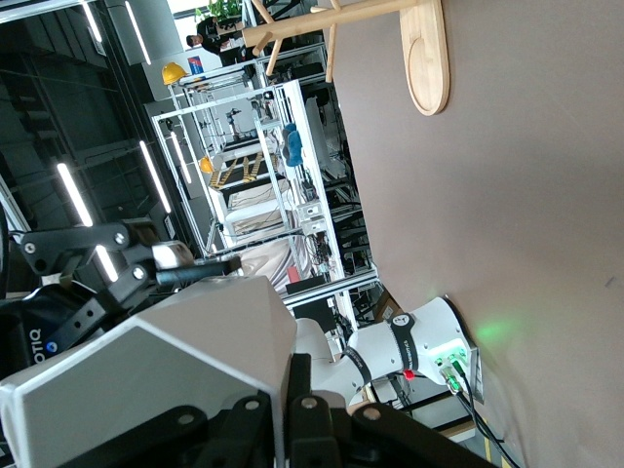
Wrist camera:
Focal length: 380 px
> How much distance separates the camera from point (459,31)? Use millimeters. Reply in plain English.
The camera is 542 mm from point (459,31).
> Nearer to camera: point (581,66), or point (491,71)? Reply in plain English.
Point (581,66) is closest.
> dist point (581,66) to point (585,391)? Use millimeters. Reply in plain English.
approx 409 mm
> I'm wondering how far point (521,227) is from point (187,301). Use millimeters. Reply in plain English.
506 mm or so.
